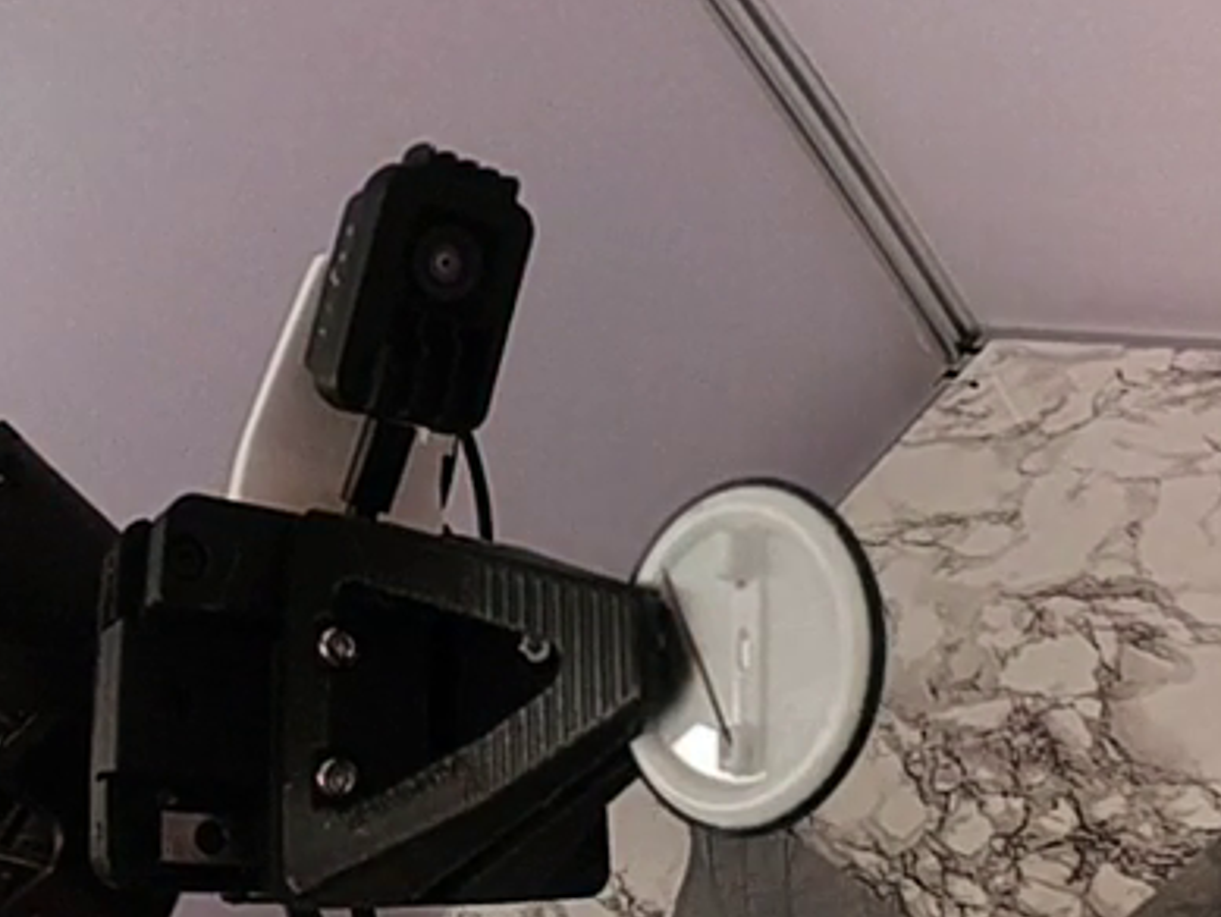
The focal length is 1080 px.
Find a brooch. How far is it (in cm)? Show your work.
Position in the image: (761, 657)
Edge pixels: (753, 831), (766, 483)
Apparent span = sqrt((766 - 753)^2 + (831 - 483)^2) = 348 px
Actual span ≈ 4.1 cm
Depth = focal length * actual span / apparent span = 1080 * 4.1 / 348 = 12.7 cm
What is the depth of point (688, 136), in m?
0.76
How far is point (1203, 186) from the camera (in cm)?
57.9
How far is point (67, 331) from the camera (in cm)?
56.8
